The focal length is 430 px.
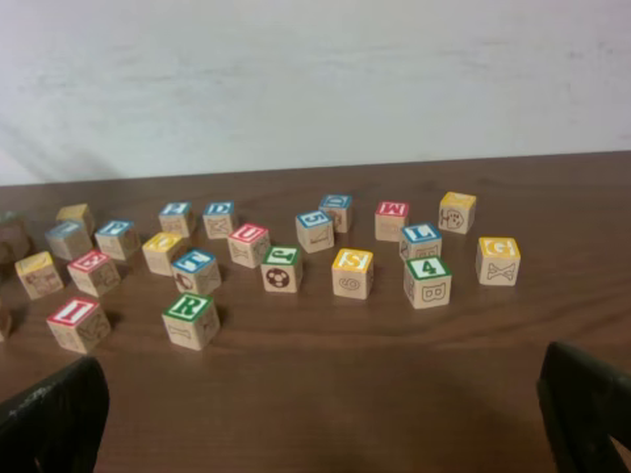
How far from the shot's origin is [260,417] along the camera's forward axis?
0.908ft

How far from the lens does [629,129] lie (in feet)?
1.866

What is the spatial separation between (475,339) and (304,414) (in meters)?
0.138

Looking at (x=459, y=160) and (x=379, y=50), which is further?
(x=459, y=160)

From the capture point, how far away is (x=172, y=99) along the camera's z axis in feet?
1.899

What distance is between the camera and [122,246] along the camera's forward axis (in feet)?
1.455

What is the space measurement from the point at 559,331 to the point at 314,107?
0.401 m

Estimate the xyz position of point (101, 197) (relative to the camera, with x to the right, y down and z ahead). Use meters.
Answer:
(-0.300, -0.054, 0.594)

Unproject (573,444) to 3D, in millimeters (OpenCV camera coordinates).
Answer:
(51, 41, 84)

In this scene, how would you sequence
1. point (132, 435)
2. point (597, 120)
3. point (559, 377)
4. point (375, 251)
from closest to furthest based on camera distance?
point (559, 377), point (132, 435), point (375, 251), point (597, 120)

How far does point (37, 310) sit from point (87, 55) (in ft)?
1.149

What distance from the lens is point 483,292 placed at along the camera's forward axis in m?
0.360

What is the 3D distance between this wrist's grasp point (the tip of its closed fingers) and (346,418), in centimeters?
19.5

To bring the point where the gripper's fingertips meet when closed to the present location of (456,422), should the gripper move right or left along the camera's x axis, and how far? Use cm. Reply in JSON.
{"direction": "right", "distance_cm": 8.8}

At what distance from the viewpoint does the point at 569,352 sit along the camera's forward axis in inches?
3.37

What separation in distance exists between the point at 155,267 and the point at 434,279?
264 millimetres

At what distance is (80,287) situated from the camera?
1.313ft

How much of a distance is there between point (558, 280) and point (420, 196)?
0.628 ft

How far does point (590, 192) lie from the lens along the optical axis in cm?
49.0

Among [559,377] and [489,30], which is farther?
[489,30]

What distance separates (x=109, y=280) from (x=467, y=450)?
33.8cm

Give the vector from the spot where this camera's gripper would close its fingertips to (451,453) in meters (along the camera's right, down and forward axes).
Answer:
(0.079, 0.091, 0.151)

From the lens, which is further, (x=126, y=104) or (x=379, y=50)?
(x=126, y=104)

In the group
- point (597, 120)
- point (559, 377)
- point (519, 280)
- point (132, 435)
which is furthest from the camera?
point (597, 120)

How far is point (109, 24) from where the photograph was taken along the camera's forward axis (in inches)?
20.94

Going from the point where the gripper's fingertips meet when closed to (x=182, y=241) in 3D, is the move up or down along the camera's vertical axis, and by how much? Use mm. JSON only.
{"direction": "up", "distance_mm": 30}

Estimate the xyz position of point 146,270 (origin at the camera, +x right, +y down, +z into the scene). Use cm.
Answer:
(-17.1, 3.4, 43.1)
